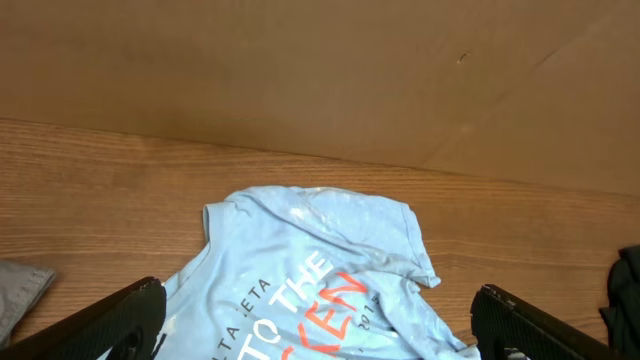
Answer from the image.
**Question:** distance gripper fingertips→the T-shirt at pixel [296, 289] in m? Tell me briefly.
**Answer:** Approximately 0.329m.

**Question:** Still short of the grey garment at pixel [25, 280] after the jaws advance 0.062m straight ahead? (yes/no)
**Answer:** yes

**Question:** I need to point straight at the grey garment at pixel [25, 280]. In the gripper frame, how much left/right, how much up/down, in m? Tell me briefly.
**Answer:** Move the gripper 0.257m to the left and 0.128m down.

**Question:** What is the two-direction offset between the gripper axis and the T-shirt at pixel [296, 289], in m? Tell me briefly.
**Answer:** It's 0.032m to the left and 0.228m down.

